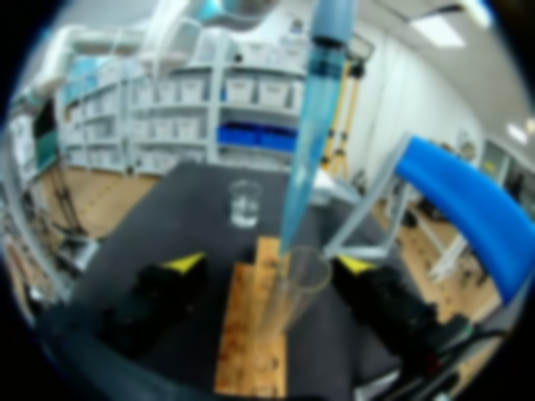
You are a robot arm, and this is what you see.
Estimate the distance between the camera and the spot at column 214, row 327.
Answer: approx. 7.1 inches
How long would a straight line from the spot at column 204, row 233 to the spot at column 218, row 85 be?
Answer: approx. 63.2 inches
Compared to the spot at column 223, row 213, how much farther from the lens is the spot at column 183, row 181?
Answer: approx. 4.0 inches
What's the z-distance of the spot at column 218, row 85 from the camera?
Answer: approx. 55.6 inches
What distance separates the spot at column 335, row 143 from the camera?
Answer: approx. 85.5 inches
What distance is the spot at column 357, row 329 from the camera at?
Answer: approx. 7.5 inches
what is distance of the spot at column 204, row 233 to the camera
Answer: approx. 13.4 inches
